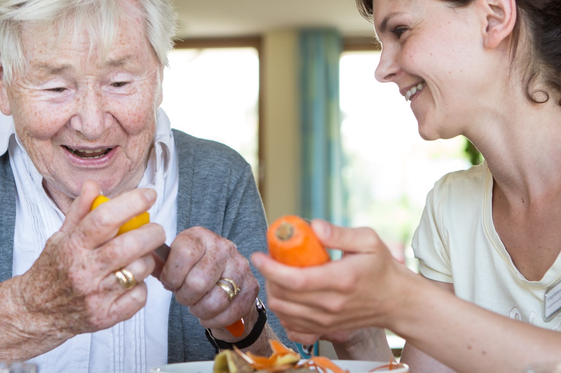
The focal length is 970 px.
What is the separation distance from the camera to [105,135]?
1663mm

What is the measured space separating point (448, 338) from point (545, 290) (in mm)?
447

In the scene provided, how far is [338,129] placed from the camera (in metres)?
9.26

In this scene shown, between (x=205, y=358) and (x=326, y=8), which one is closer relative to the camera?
(x=205, y=358)

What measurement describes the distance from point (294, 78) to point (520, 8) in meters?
7.85

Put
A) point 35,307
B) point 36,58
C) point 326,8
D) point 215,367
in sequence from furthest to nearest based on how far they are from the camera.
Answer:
1. point 326,8
2. point 36,58
3. point 35,307
4. point 215,367

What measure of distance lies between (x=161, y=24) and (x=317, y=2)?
265 inches

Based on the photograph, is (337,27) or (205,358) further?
(337,27)

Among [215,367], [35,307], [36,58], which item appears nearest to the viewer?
[215,367]

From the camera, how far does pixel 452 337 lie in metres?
1.09

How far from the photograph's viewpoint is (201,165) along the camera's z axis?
1.91 meters

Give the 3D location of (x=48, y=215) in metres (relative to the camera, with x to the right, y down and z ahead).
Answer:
(-0.43, 0.05, 1.77)

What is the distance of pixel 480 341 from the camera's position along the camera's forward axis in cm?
108

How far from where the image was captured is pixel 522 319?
4.98 feet

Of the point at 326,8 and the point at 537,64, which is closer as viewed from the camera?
the point at 537,64

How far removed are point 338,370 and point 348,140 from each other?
27.5 ft

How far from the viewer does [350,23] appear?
915 cm

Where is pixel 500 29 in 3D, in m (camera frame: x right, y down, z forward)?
(0.34, -0.24, 1.51)

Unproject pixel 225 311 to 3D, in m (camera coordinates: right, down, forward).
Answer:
(-0.08, 0.19, 1.47)

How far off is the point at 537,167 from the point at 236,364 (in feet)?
2.33

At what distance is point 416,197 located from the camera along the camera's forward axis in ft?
31.1

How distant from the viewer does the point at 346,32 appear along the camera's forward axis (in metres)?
9.47

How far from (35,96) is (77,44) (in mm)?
115
